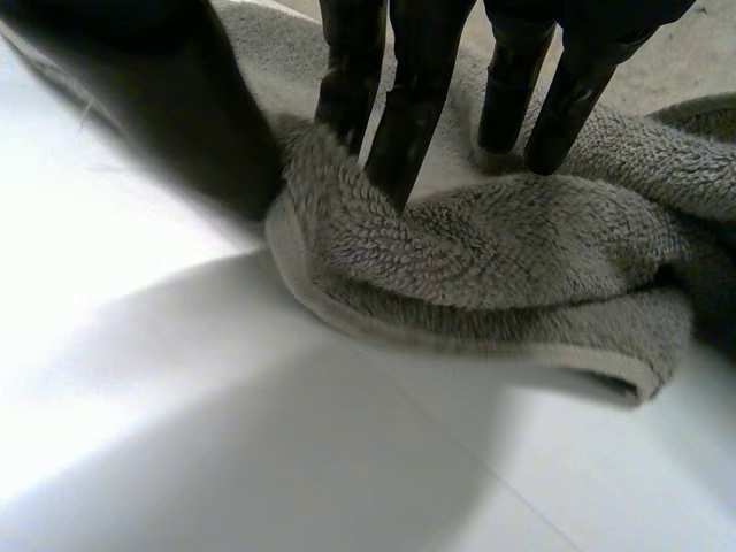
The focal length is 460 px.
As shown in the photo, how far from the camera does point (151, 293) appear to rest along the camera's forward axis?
0.388ft

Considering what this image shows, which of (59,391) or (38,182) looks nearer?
(59,391)

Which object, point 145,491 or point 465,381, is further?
point 465,381

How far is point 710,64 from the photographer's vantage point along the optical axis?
1.546ft

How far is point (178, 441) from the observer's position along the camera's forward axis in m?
0.093

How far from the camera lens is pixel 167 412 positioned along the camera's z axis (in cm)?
9.6

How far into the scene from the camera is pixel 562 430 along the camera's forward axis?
123 mm

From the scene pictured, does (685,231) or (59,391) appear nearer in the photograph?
(59,391)

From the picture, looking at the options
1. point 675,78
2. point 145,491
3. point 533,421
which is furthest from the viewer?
point 675,78

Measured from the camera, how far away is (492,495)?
0.103 meters

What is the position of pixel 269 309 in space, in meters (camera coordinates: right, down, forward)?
(-0.026, 0.010, 0.124)

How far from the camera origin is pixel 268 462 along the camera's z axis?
93 millimetres

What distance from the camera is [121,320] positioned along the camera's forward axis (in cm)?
11.0

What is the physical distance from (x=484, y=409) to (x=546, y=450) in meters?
0.018

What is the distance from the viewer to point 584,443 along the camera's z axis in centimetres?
12.2

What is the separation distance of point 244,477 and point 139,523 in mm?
19

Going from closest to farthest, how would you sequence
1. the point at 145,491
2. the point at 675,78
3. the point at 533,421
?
the point at 145,491
the point at 533,421
the point at 675,78

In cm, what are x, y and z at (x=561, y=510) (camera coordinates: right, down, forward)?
(4.6, 5.6, 10.5)

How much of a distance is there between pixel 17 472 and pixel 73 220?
74 mm

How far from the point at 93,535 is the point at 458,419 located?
0.081m

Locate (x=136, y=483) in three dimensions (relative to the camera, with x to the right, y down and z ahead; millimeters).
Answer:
(-43, 40, 85)

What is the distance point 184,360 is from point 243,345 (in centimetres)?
1.4

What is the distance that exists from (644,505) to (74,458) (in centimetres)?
13.1
